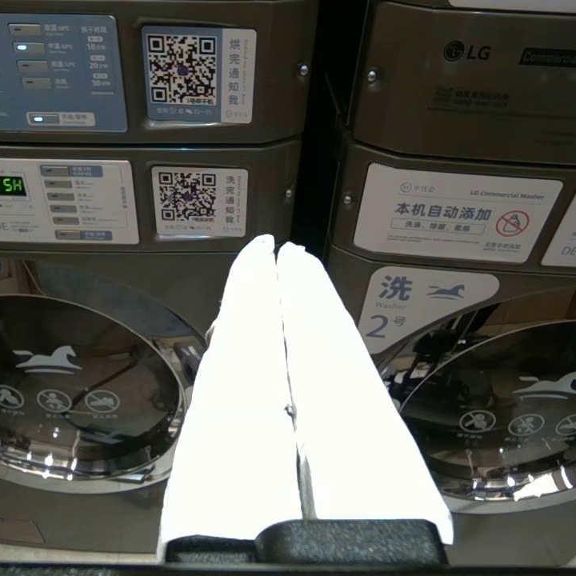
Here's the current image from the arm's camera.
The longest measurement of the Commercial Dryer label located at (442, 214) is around 7.7 inches.
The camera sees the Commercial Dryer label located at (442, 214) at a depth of 22.0 inches.
